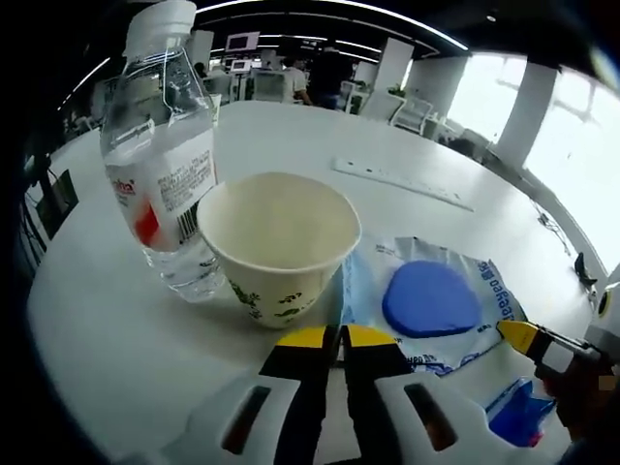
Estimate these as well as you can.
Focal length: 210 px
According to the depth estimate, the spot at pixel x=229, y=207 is 10 centimeters from the camera.
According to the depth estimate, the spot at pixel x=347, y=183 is 28 centimeters from the camera.
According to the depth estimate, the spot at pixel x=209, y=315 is 12 centimeters from the camera.
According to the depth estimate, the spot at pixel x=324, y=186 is 11 centimeters from the camera.
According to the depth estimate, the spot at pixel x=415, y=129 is 255 centimeters from the camera.
